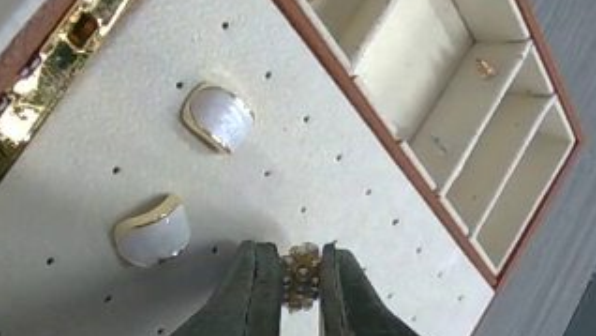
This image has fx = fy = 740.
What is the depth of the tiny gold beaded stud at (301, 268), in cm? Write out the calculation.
Physical size ≈ 1.3 cm
Edge pixels: (301, 244), (301, 308)
Size in the image = 308 − 244 = 64 px
Depth = focal length × physical size / size in the image = 740 × 1.3 / 64 = 15.0 cm
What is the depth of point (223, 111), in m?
0.13
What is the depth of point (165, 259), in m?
0.13
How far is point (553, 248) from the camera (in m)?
0.30
